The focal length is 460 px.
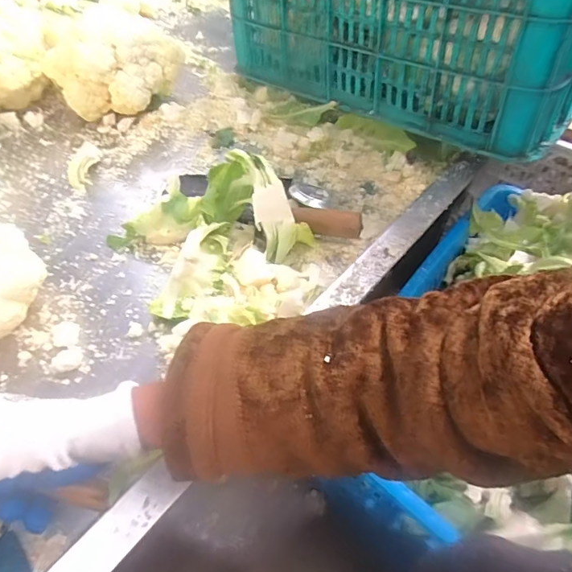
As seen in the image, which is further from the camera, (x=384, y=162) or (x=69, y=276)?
(x=384, y=162)

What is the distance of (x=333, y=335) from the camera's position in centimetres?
32.6

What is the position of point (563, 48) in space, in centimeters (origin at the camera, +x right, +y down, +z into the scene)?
(28.2, -24.4, 44.7)

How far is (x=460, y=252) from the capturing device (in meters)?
0.733

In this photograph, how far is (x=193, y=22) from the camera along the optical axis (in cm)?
95.5

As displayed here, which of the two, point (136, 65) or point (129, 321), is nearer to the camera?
point (129, 321)

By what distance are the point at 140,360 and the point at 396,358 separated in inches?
10.67

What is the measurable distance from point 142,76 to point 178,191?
9.99 inches

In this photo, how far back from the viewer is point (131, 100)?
0.656 metres

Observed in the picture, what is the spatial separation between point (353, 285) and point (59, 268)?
337 millimetres

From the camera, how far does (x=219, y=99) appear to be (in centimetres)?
72.1

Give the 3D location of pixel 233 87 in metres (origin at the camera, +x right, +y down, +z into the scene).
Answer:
(-0.089, -0.332, 0.729)

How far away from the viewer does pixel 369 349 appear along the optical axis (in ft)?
0.990

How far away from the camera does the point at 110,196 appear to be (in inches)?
23.39

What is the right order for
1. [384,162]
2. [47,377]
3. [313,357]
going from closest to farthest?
[313,357] → [47,377] → [384,162]

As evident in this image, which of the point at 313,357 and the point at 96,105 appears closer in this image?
the point at 313,357

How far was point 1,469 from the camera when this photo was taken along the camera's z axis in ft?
1.017

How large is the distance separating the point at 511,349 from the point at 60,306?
17.41 inches

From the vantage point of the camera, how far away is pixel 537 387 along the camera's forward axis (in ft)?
0.760

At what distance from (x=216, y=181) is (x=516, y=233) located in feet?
1.427

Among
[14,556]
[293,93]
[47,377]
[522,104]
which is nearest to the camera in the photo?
[14,556]

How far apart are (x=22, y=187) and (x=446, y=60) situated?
57.3cm

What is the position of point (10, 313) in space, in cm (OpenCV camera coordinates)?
(-25.9, 2.3, 43.1)
